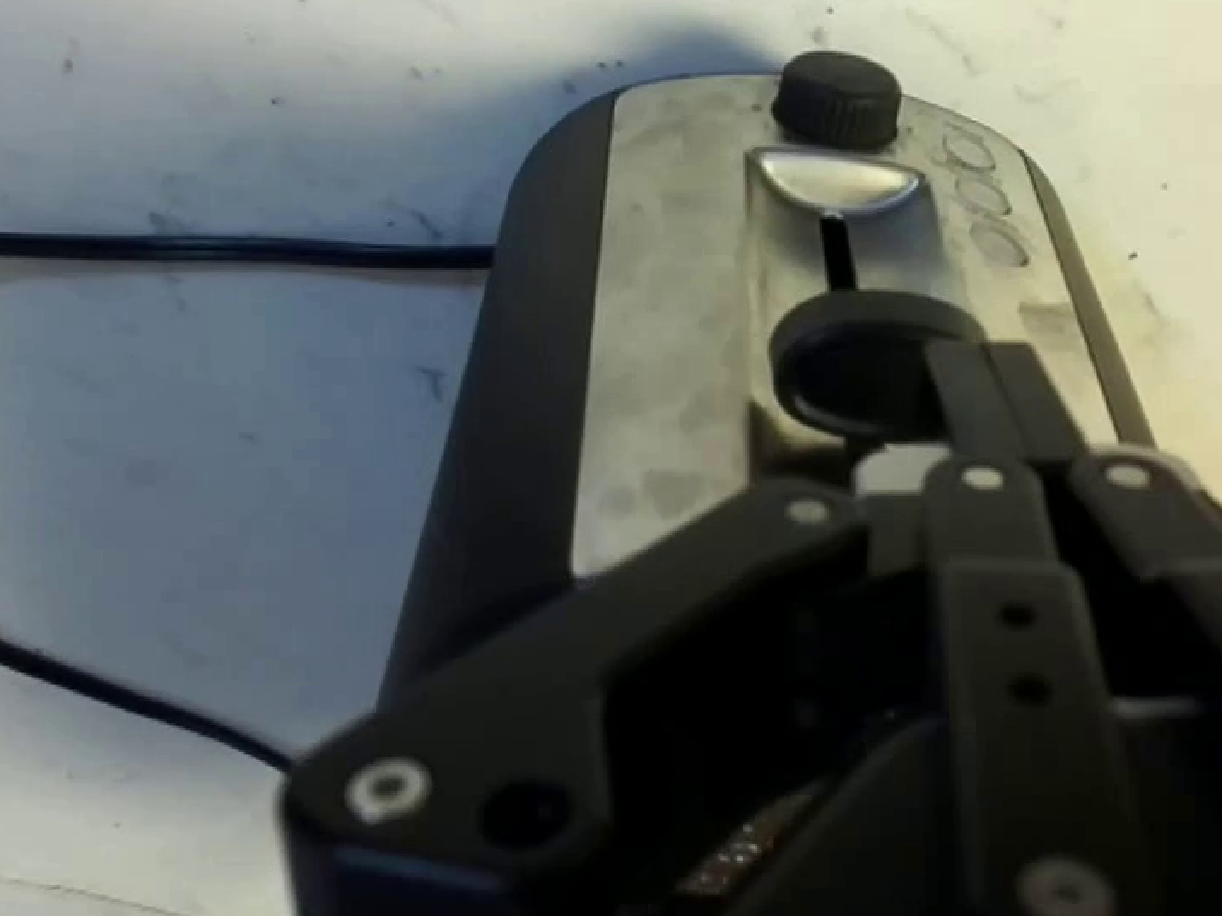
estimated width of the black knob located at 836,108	26 mm
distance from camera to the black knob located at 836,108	270 mm
